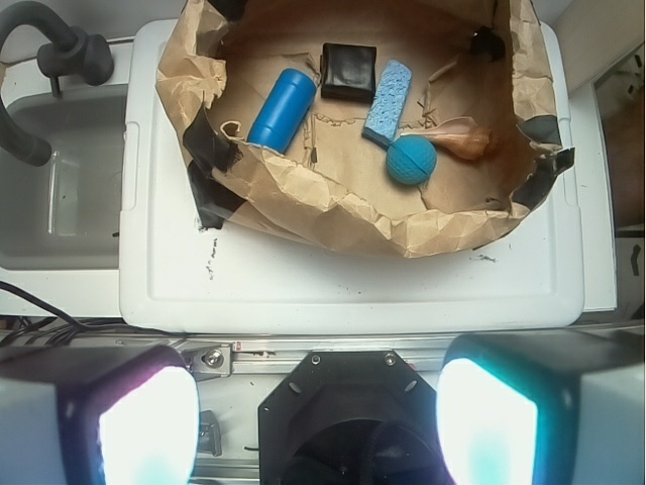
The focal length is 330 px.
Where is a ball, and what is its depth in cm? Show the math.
Location: (411, 167)
Edges: (387, 160), (436, 160)
Span in the image = 436 − 387 = 49 px
Physical span ≈ 4.0 cm
Distance = focal length × physical span / span in the image = 330 × 4.0 / 49 = 26.9 cm
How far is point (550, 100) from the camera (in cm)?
19.2
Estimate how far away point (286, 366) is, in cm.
29.8
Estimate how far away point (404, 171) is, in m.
0.273
